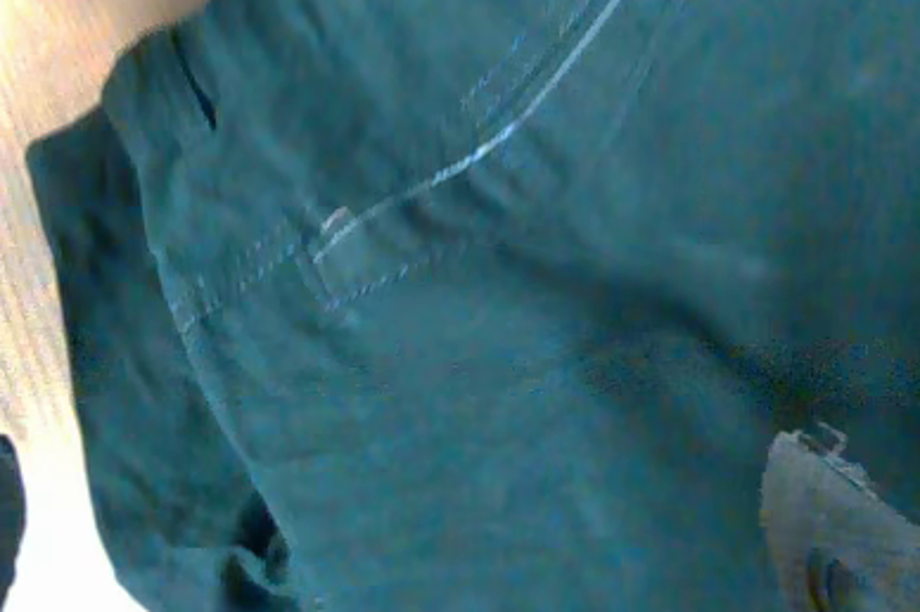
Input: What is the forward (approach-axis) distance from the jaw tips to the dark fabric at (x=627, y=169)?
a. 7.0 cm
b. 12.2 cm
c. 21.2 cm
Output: b
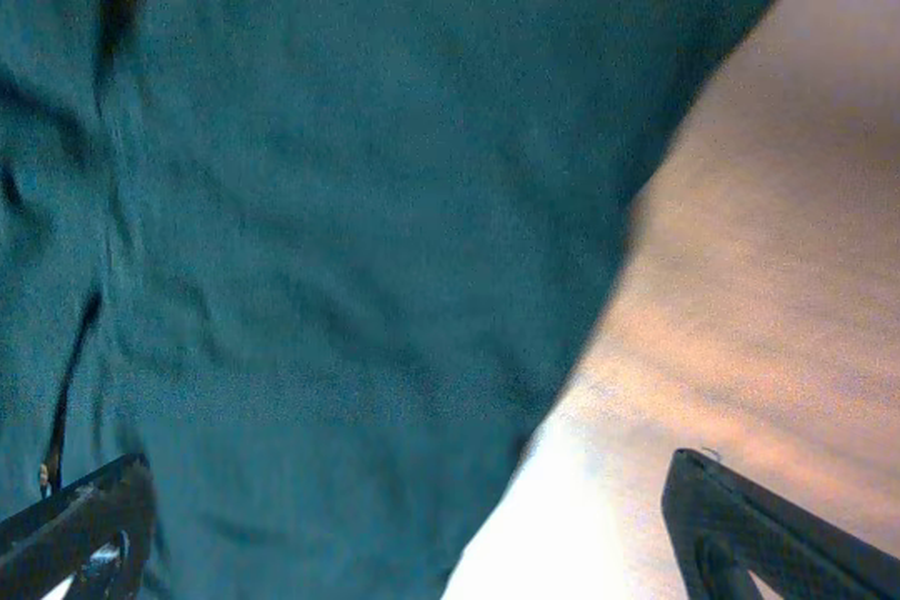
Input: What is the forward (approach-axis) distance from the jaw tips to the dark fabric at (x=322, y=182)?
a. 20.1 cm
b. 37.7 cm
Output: a
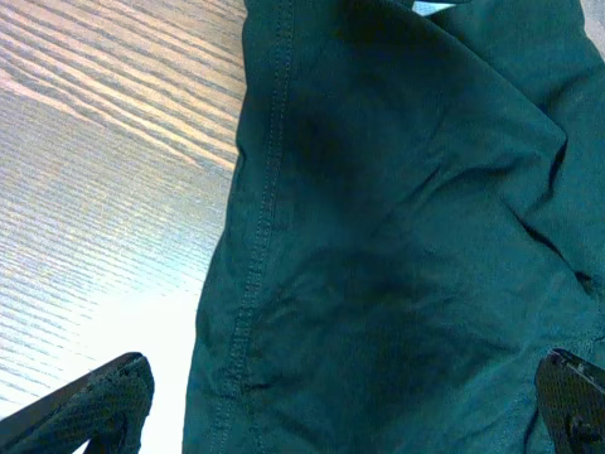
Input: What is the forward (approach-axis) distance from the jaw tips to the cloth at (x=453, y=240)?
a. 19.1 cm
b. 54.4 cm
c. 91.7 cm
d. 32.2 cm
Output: a
